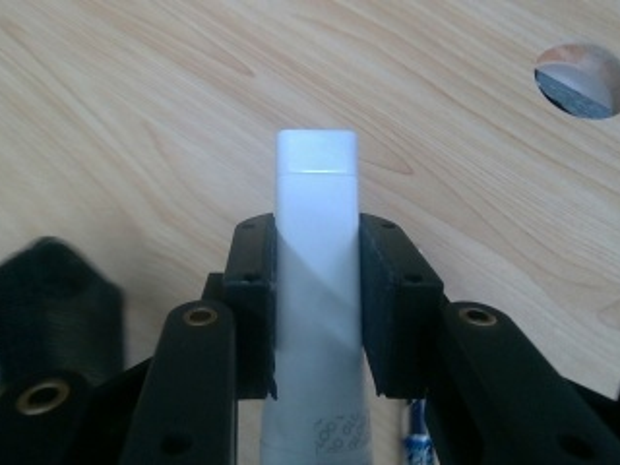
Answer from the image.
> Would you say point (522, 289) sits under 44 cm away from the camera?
Yes
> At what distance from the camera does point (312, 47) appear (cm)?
23.3 cm
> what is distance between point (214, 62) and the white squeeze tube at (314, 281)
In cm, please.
17.4 cm
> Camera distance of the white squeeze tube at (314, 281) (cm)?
9.6 cm
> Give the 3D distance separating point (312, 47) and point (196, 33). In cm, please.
6.6 cm
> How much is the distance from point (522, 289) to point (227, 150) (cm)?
15.0 cm
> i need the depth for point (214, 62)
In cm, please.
22.5 cm
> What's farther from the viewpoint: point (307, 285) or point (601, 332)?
Point (601, 332)
